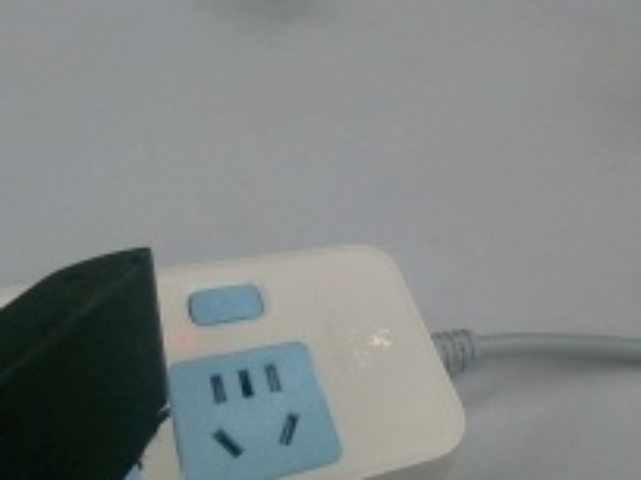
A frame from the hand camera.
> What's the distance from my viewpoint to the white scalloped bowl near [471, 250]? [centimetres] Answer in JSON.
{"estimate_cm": null}
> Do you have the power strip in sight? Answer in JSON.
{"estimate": true}
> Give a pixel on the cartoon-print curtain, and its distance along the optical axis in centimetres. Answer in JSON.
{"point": null, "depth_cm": null}
